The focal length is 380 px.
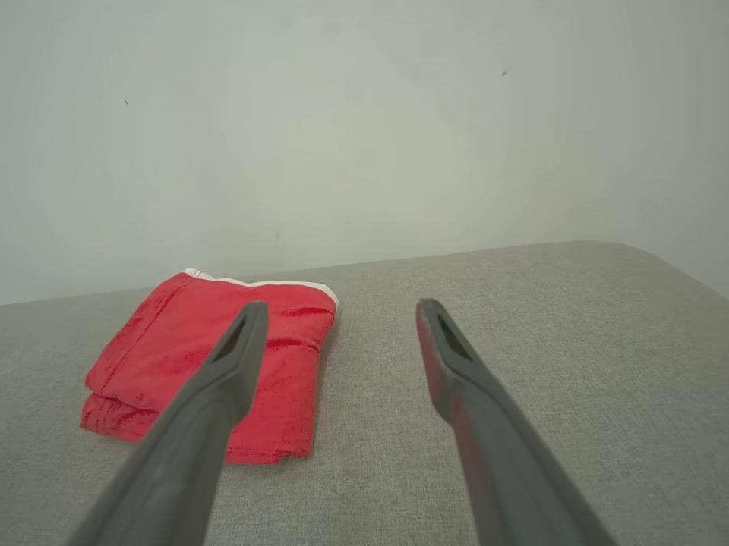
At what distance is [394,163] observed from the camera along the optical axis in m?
0.594

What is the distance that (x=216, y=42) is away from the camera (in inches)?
20.50

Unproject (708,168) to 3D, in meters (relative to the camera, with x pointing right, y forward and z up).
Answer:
(0.541, 0.582, 0.164)

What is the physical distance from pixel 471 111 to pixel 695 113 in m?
0.334

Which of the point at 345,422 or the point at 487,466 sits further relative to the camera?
the point at 345,422

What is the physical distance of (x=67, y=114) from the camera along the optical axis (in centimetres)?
56.3

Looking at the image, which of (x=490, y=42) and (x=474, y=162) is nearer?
(x=490, y=42)

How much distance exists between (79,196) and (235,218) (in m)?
0.273

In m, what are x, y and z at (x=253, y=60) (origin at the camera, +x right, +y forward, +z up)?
(-0.161, 0.530, 0.308)

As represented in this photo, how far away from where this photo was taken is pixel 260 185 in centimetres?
61.3

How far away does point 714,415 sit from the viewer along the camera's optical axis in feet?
0.734

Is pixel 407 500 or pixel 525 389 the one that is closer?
pixel 407 500

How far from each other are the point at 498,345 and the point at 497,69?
0.427 meters

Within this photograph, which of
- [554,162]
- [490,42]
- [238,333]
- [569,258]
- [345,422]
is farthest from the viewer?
[554,162]

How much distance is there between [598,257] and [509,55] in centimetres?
31.0

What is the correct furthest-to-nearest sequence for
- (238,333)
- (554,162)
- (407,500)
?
(554,162) → (407,500) → (238,333)

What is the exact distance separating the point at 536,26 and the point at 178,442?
2.088ft

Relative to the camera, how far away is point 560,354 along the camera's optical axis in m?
0.284

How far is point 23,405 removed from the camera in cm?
29.5

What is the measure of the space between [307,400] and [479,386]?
0.184m

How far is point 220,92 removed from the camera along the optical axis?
549mm

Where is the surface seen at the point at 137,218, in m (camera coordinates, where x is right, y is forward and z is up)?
(-0.399, 0.639, 0.095)

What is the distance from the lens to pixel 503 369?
0.899ft
